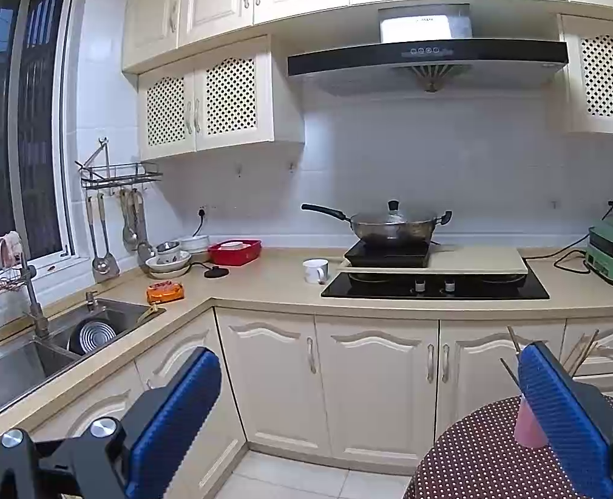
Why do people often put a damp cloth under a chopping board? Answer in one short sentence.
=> It keeps the board from sliding while they cut.
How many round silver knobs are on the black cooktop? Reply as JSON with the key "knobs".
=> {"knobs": 2}
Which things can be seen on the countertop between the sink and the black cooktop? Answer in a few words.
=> Orange packet, bowls, red basket, white mug
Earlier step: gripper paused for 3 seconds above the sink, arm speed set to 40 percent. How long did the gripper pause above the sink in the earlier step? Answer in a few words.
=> 3 seconds
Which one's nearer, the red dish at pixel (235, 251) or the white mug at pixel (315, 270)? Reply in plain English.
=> The white mug, it seems.
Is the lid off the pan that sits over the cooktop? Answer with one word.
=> No
